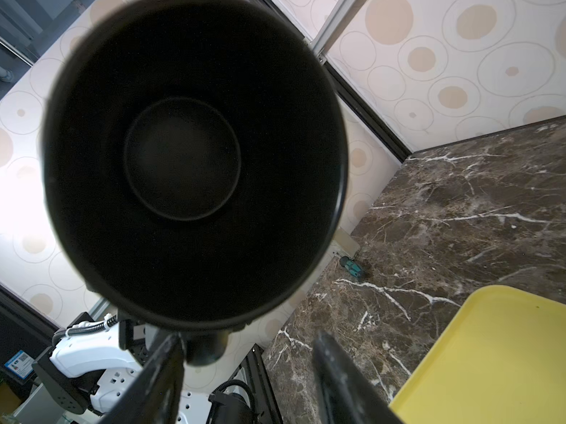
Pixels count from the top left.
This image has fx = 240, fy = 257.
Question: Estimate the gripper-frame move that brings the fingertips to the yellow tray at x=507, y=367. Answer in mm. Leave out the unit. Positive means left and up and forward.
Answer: [-292, -186, 100]

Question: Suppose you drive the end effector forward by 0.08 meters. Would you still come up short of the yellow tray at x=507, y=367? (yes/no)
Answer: Yes.

